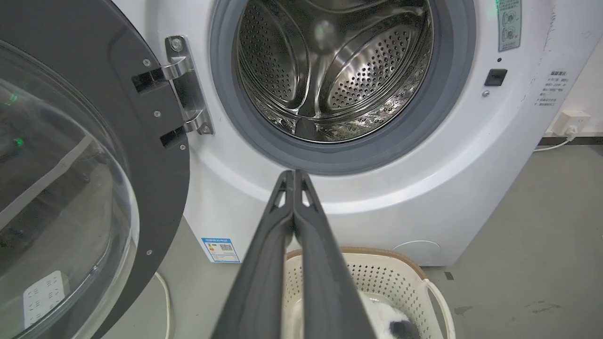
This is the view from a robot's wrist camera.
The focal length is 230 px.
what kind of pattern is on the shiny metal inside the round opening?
lots of small round holes
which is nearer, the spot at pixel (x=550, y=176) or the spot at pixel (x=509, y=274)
Of the two, the spot at pixel (x=550, y=176) and the spot at pixel (x=509, y=274), the one nearest the camera is the spot at pixel (x=509, y=274).
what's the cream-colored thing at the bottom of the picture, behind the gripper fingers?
it's a plastic basket with some fabric in it.
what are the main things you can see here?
washing machine, laundry basket, gripper, power strip
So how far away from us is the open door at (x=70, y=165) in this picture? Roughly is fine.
The z-distance from the camera to the open door at (x=70, y=165) is 23 centimetres.
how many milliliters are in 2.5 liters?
2500 milliliters
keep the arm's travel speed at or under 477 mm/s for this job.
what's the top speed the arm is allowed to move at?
477 mm/s
